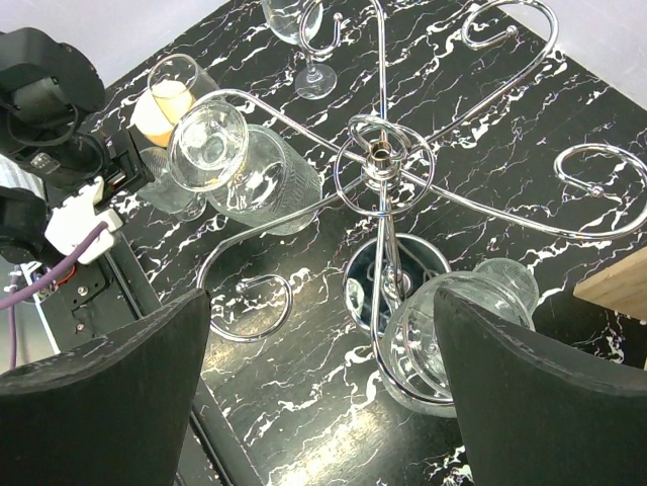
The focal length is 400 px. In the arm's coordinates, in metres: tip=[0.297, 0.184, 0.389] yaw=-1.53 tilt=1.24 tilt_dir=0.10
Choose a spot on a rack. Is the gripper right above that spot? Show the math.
Rack: pixel (385, 152)
Where the gripper would land: (377, 369)
Gap right in the image ≈ 0.028 m
Gap up in the image ≈ 0.087 m
Image right, in the arm's axes = (cos(yaw), sin(yaw)) = (cos(-1.53), sin(-1.53)) = (0.041, -0.999)
Image up, in the arm's axes = (-sin(yaw), cos(yaw)) = (0.999, 0.041)
Move = gap right · image right + gap up · image up = 0.028 · (0.041, -0.999) + 0.087 · (0.999, 0.041) = (0.088, -0.024) m
New position = tip + move = (0.297, 0.184) + (0.088, -0.024) = (0.385, 0.160) m
Distance to move = √(0.088² + (-0.024)²) = 0.091 m
Lined up (within 0.02 m)? 0.091 ≥ 0.02, so no
